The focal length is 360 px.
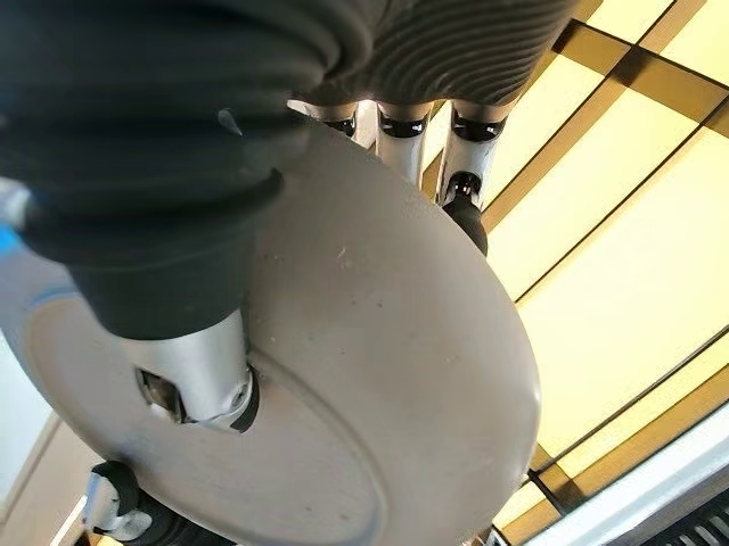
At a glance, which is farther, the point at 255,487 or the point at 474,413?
the point at 255,487

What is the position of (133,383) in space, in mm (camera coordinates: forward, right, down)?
(157, -93, 41)

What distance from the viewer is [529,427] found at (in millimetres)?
122

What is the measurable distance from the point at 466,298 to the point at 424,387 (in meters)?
0.030

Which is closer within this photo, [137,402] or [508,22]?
[508,22]

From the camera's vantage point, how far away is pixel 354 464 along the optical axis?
120 mm

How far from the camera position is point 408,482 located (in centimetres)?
12.2

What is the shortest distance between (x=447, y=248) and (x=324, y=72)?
48mm

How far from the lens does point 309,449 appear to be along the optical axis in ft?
0.429

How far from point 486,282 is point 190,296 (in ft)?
0.235

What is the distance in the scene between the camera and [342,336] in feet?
0.327

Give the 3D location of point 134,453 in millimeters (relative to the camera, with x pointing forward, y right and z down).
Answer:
(195, -115, 88)

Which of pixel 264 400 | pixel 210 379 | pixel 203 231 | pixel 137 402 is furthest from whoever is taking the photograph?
pixel 137 402

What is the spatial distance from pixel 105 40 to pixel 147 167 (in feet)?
0.050

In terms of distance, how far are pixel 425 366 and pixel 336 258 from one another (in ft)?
0.132

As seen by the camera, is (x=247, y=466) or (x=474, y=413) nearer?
(x=474, y=413)

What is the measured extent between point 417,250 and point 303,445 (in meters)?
0.084

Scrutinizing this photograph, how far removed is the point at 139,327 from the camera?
7.1 centimetres

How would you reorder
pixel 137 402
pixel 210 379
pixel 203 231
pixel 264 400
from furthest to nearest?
pixel 137 402 > pixel 264 400 > pixel 210 379 > pixel 203 231

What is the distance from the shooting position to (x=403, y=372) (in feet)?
0.336

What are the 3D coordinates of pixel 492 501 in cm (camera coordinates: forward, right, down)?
(13.7, 5.4, 8.0)

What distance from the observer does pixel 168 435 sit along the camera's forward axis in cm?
17.2

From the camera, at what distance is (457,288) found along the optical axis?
92mm
